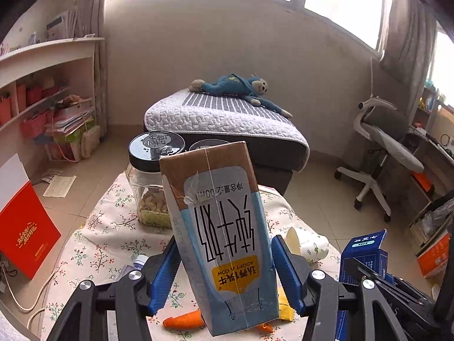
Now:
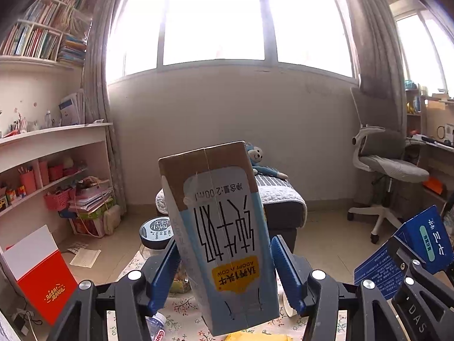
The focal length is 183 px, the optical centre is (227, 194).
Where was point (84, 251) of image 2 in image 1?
[58, 179]
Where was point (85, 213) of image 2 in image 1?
[62, 136]
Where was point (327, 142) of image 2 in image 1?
[332, 97]
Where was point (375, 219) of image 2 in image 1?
[361, 187]
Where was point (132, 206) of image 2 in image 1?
[113, 127]
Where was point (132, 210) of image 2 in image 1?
[113, 130]
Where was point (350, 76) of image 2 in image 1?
[373, 47]
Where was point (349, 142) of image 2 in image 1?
[355, 104]
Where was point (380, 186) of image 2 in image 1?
[372, 157]
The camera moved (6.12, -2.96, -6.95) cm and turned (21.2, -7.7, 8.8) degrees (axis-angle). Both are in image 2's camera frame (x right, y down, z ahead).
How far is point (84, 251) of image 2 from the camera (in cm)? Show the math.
In image 1: (58, 179)
Lens distortion: too large to triangulate
Estimated depth ≈ 85.1 cm
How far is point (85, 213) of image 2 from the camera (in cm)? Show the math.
In image 1: (62, 136)
Lens distortion: too large to triangulate
Estimated depth ≈ 88.9 cm
